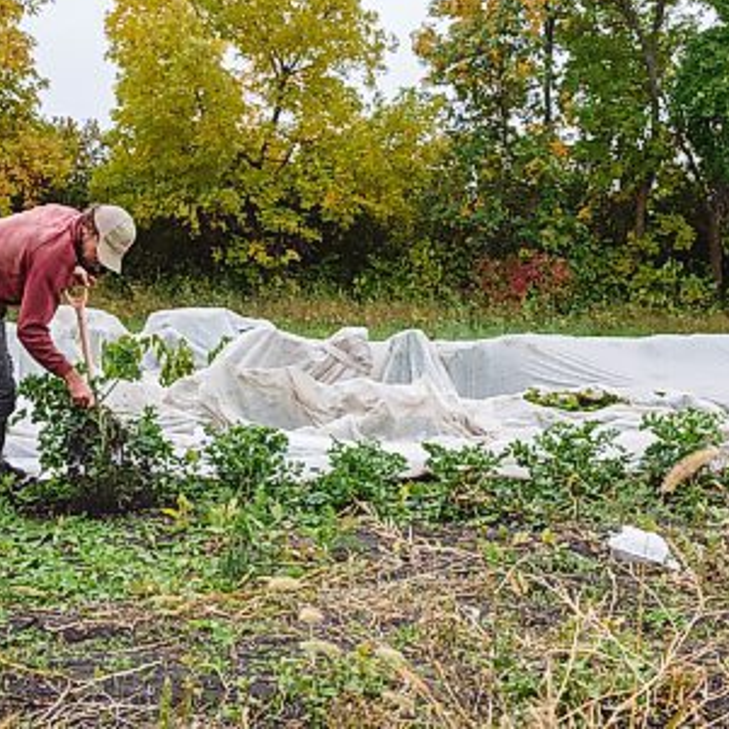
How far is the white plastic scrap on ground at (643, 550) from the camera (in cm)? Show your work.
Edges: (606, 545), (680, 563)
True size ≈ 24.5 cm
Size in the image = √((680 - 606)² + (563 - 545)²) = 76 px
Focal length ≈ 1100 px
Distance from the camera = focal length · true size / size in the image = 1100 · 24.5 / 76 = 354.6 cm
